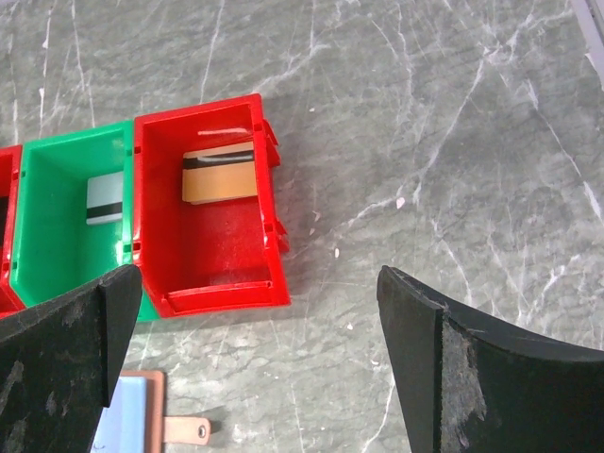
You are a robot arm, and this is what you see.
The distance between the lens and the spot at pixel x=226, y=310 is 38.7 cm.
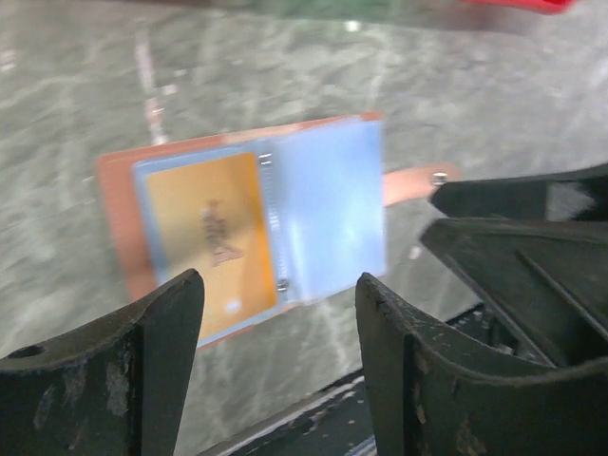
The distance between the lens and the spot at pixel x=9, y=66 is 14.5 cm.
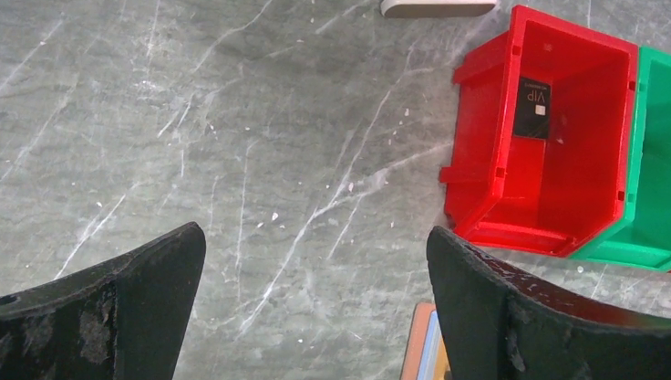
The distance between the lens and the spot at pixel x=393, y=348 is 33.9 cm.
